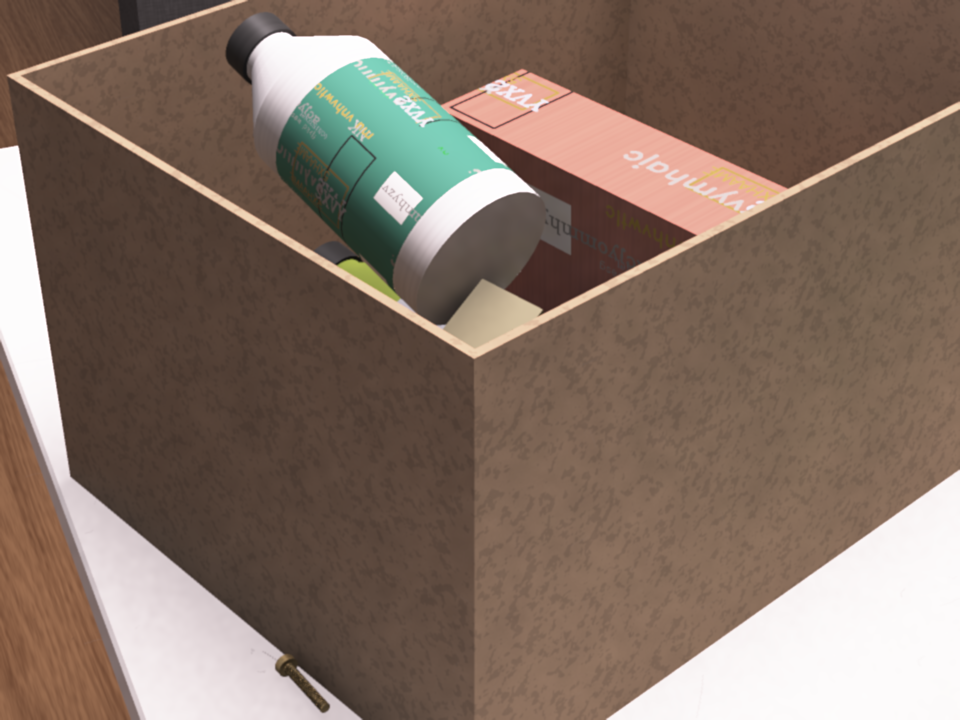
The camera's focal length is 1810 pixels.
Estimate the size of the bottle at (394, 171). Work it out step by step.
Physical size ≈ 16.4 cm
Edges: (244, 21), (507, 284)
Apparent size = sqrt((507 - 244)^2 + (284 - 21)^2) = 372 px
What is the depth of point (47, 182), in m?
0.797
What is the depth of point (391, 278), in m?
0.728
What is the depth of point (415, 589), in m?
0.693
